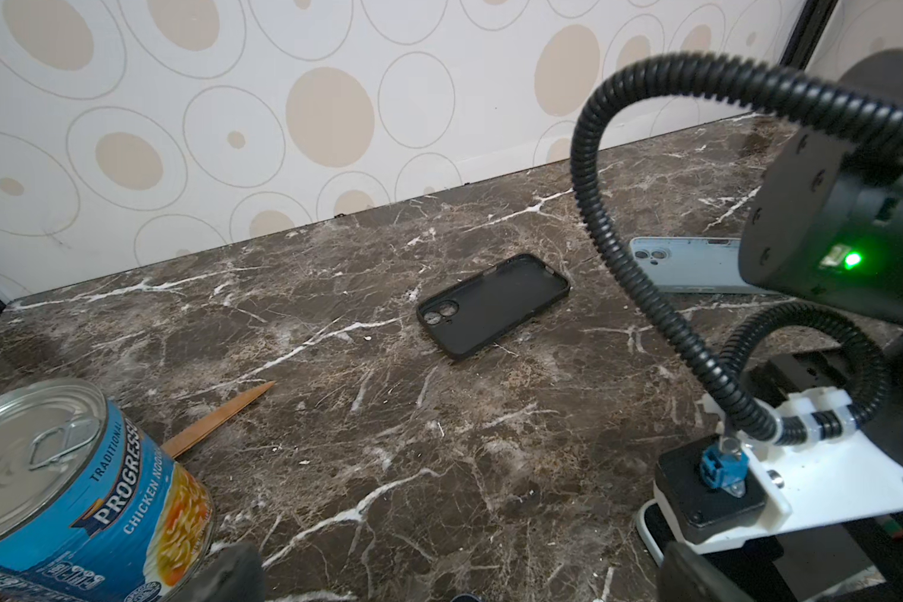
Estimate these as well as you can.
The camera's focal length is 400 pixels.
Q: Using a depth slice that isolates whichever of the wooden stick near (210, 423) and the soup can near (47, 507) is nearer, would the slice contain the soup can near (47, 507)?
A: Yes.
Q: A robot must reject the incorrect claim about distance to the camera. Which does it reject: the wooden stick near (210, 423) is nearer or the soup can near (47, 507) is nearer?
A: The wooden stick is nearer.
